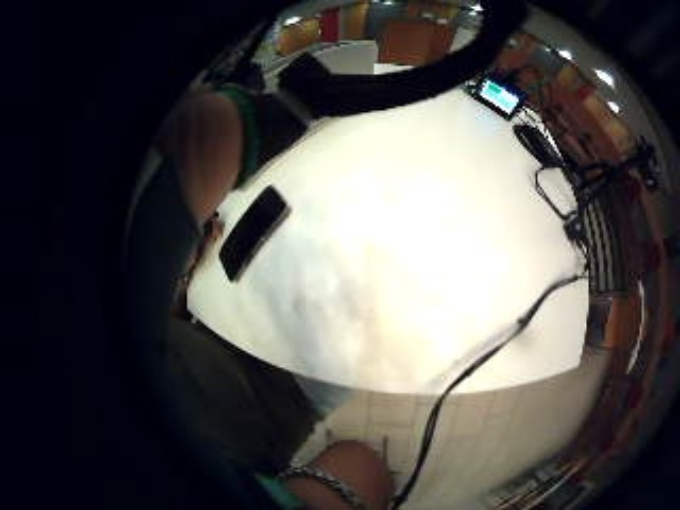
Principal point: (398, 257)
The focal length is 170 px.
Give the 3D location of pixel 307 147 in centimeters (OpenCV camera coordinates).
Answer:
(-17.0, -20.3, 25.2)

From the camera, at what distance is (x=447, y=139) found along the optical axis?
26.8 centimetres

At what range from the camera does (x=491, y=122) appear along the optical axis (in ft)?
0.993

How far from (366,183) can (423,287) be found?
0.534 ft

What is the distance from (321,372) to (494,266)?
0.262 meters

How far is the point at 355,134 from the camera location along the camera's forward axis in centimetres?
26.1

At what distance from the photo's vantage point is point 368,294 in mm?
197

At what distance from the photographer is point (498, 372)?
0.179m

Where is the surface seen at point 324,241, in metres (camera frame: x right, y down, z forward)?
(-0.095, -0.020, 0.209)

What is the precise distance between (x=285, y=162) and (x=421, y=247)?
0.285m

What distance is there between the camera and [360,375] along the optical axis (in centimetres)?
17.5

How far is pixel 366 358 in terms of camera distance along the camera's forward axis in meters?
0.180

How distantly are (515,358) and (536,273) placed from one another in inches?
5.13

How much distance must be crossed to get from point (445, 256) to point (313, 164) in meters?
0.252

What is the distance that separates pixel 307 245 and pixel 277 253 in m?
0.049

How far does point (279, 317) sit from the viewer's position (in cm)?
18.3

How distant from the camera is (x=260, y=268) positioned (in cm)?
19.6

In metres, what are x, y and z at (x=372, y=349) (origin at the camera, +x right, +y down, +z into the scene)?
(-0.030, 0.107, 0.183)
